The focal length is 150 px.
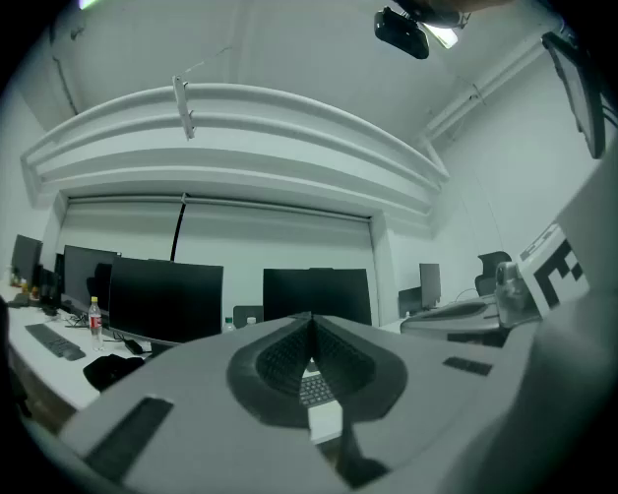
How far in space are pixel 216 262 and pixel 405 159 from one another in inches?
99.35

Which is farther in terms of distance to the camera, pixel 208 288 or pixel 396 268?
pixel 396 268

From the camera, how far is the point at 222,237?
38.60 inches

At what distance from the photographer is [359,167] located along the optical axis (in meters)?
1.231

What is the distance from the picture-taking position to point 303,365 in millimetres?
91

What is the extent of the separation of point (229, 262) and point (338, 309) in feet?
2.529

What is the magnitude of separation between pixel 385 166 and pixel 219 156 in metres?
1.262

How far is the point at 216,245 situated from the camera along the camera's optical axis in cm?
95.3

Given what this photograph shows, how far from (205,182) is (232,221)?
13.39 inches

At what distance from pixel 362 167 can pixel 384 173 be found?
304 mm

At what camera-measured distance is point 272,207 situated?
114.1 cm

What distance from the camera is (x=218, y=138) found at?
83.0cm

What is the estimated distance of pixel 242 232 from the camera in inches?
40.95

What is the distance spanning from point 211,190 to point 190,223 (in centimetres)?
28.8

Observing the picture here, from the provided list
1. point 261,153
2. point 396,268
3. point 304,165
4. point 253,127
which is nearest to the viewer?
point 253,127

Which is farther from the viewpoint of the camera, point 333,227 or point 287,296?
point 333,227

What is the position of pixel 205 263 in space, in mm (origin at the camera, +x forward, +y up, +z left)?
(895, -112, 708)

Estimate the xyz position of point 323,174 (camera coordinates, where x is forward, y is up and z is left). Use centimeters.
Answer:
(114.4, 59.6, -11.6)

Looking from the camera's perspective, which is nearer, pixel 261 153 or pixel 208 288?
pixel 208 288

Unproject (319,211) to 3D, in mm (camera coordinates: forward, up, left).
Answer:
(1285, 318, -91)

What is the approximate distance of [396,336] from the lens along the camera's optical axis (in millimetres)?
68

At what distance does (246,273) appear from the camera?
3.214ft

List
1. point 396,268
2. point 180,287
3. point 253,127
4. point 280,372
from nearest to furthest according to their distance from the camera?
point 280,372
point 180,287
point 253,127
point 396,268
